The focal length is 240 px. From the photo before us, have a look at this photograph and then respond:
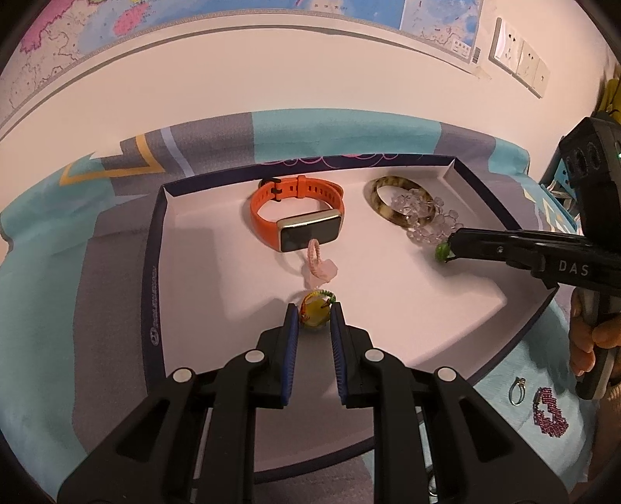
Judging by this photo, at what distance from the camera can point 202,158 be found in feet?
0.689

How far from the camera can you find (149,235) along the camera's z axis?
12.0 cm

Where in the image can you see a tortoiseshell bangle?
(383, 209)

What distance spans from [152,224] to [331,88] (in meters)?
0.218

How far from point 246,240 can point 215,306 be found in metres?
0.052

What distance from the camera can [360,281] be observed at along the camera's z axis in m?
0.149

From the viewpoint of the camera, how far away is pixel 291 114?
0.217 meters

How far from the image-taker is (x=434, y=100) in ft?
0.819

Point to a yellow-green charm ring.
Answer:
[315, 306]

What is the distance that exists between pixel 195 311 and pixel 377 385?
10.7 cm

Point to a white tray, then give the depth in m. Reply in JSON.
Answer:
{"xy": [193, 248], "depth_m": 0.151}

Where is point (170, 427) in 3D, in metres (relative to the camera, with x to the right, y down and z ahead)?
(-0.038, 0.048, 0.042)

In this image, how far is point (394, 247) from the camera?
16.9cm

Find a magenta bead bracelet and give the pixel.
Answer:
(549, 411)

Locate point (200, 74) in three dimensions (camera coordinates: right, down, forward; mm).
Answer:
(-106, -166, 161)

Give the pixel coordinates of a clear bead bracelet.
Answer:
(431, 225)

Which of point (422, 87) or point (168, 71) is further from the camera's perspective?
point (422, 87)

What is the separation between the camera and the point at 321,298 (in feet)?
0.418

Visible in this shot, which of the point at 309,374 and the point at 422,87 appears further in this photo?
the point at 422,87

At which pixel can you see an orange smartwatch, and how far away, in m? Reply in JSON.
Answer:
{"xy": [299, 216], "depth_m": 0.143}

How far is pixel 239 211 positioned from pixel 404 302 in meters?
0.134

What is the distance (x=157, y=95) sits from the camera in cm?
15.9

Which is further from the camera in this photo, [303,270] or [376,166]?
[376,166]
